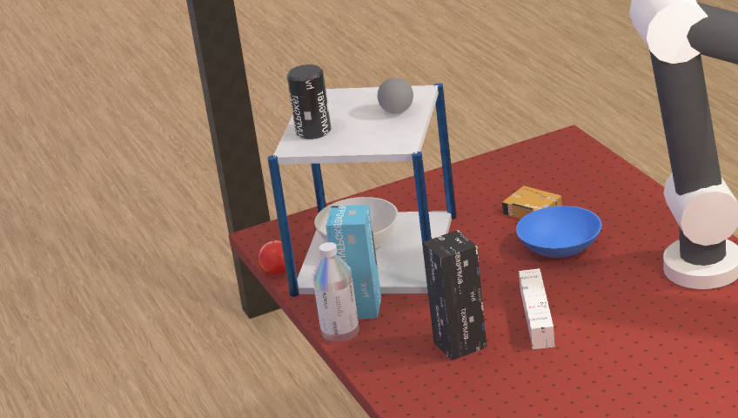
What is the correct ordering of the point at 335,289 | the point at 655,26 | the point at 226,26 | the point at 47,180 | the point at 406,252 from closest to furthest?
1. the point at 655,26
2. the point at 335,289
3. the point at 406,252
4. the point at 226,26
5. the point at 47,180

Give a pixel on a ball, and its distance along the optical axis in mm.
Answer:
(395, 95), 2977 mm

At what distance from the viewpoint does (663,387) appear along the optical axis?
266.9cm

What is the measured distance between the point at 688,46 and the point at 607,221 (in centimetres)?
55.6

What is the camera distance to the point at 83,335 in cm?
465.4

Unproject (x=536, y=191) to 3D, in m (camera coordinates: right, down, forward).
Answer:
(0.331, -0.035, 3.241)

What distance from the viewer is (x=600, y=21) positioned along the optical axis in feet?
20.319

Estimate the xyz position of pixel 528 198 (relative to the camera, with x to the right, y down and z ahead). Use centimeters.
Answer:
(31.4, -2.1, 321.9)

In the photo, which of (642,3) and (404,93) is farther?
(404,93)

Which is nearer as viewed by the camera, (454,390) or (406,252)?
(454,390)

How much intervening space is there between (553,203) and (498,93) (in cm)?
257.5

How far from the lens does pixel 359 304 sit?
2.941 metres

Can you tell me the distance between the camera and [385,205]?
3.185 m

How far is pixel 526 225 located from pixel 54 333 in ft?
6.546

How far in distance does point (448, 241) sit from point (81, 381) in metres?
1.969

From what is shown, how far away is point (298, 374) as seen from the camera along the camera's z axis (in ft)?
14.299

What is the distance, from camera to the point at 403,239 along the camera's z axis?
3165 mm

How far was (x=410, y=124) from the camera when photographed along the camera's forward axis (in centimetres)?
297.2
